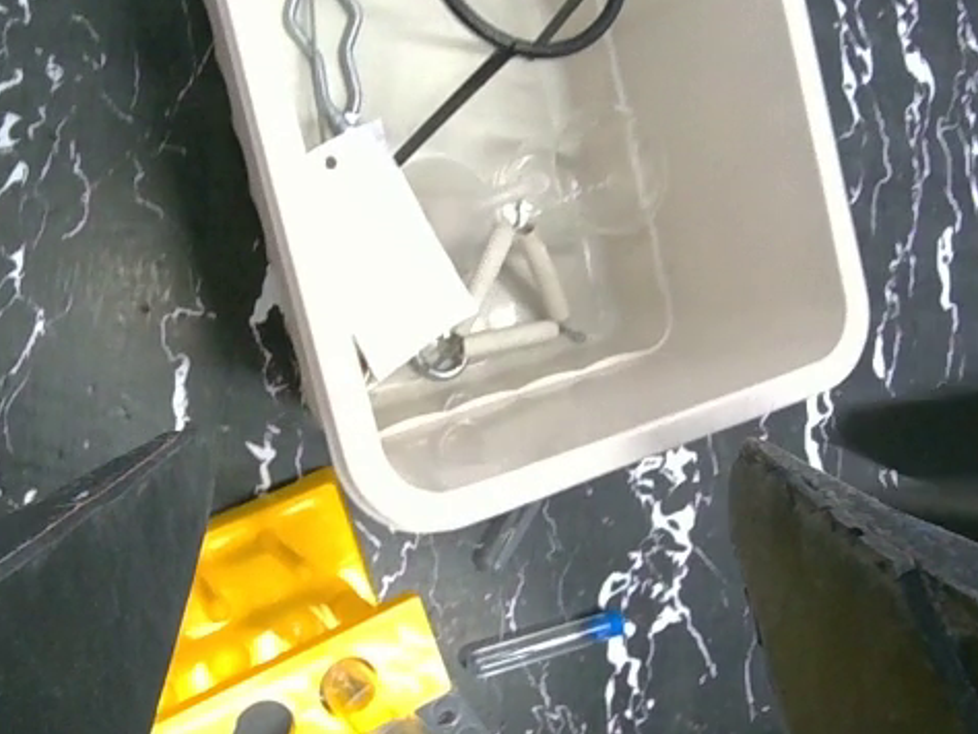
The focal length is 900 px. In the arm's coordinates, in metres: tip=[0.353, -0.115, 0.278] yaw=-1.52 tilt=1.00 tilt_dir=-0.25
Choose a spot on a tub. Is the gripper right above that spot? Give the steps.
Tub: at (795, 231)
Spot straight below the gripper: (217, 413)
Gap right in the picture ≈ 0.201 m
Gap up in the picture ≈ 0.073 m
Picture right, in the arm's axes = (cos(yaw), sin(yaw)) = (cos(-1.52), sin(-1.52)) = (0.051, -0.999)
Picture up, in the arm's axes = (-sin(yaw), cos(yaw)) = (0.999, 0.051)
Move = gap right × picture right + gap up × picture up = 0.201 × (0.051, -0.999) + 0.073 × (0.999, 0.051) = (0.083, -0.197) m
New position = tip + move = (0.353, -0.115) + (0.083, -0.197) = (0.436, -0.312) m
Length of the move = √(0.083² + (-0.197)²) = 0.214 m
Lined up (within 0.02 m)? 0.214 ≥ 0.02, so no
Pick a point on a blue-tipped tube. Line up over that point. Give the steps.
Blue-tipped tube: at (551, 640)
Spot straight below the gripper: (217, 413)
Gap right in the picture ≈ 0.162 m
Gap up in the picture ≈ -0.113 m
Picture right, in the arm's axes = (cos(yaw), sin(yaw)) = (cos(-1.52), sin(-1.52)) = (0.051, -0.999)
Picture up, in the arm's axes = (-sin(yaw), cos(yaw)) = (0.999, 0.051)
Move = gap right × picture right + gap up × picture up = 0.162 × (0.051, -0.999) + (-0.113) × (0.999, 0.051) = (-0.105, -0.168) m
New position = tip + move = (0.353, -0.115) + (-0.105, -0.168) = (0.248, -0.283) m
Length of the move = √((-0.105)² + (-0.168)²) = 0.198 m
Lined up to begin with (within 0.02 m)? 0.198 ≥ 0.02, so no
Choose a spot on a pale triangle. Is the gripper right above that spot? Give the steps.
Pale triangle: at (520, 304)
Spot straight below the gripper: (217, 413)
Gap right in the picture ≈ 0.145 m
Gap up in the picture ≈ 0.054 m
Picture right, in the arm's axes = (cos(yaw), sin(yaw)) = (cos(-1.52), sin(-1.52)) = (0.051, -0.999)
Picture up, in the arm's axes = (-sin(yaw), cos(yaw)) = (0.999, 0.051)
Move = gap right × picture right + gap up × picture up = 0.145 × (0.051, -0.999) + 0.054 × (0.999, 0.051) = (0.061, -0.142) m
New position = tip + move = (0.353, -0.115) + (0.061, -0.142) = (0.414, -0.257) m
Length of the move = √(0.061² + (-0.142)²) = 0.155 m
Lined up (within 0.02 m)? 0.155 ≥ 0.02, so no
